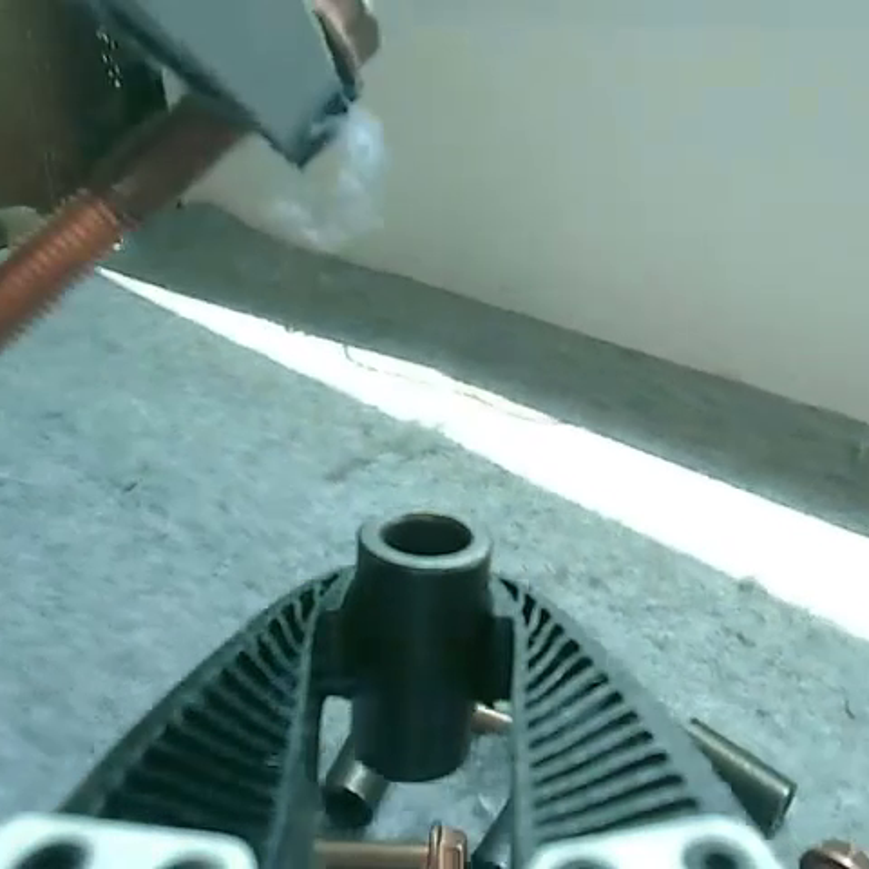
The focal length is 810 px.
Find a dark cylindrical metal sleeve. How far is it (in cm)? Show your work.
Location: (419, 620)
Opposite edges: (417, 515), (417, 781)
Span in the image = 781 − 515 = 266 px
Actual span ≈ 3.9 cm
Depth = focal length × actual span ÷ span in the image = 810 × 3.9 ÷ 266 = 11.9 cm
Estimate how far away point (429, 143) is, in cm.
56.7
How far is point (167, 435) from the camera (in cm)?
42.0
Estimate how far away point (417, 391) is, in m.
0.469
